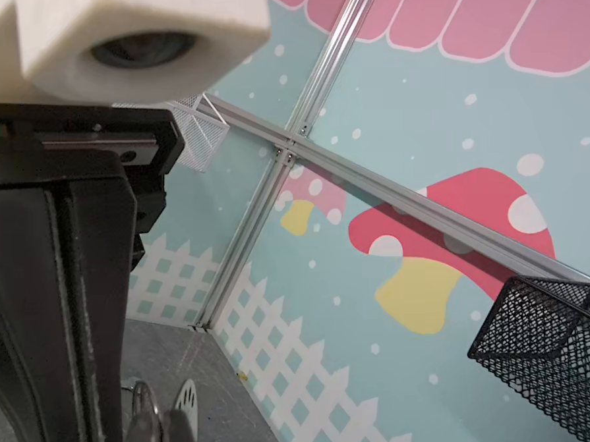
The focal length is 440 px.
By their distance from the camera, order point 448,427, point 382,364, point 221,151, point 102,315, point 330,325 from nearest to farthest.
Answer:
1. point 102,315
2. point 448,427
3. point 382,364
4. point 330,325
5. point 221,151

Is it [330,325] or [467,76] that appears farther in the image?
[330,325]

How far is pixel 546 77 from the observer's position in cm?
68.0

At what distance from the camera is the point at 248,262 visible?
0.98m

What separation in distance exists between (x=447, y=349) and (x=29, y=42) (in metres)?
0.69

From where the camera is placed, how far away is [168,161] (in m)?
0.15

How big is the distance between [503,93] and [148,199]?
2.186ft

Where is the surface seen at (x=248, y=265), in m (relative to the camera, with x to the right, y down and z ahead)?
(-0.107, 0.089, 0.976)

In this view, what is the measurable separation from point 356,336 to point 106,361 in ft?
2.28

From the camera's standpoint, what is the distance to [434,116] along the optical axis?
2.540ft

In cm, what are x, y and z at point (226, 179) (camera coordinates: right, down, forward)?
(-14.5, -8.1, 90.6)

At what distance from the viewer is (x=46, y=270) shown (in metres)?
0.10

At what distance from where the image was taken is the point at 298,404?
81.0 centimetres

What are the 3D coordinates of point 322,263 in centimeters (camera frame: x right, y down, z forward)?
(3.6, 7.0, 84.8)

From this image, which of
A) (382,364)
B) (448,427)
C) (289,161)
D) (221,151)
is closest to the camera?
(448,427)

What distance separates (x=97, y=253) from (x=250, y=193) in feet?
2.78

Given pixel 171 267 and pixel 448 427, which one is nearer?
pixel 448 427

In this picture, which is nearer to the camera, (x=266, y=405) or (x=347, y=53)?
(x=266, y=405)

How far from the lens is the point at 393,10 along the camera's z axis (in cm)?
86.9

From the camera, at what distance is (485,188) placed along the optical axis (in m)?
0.70

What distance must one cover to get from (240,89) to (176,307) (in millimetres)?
460

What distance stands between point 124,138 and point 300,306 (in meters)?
0.75

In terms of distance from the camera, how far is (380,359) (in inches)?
29.00
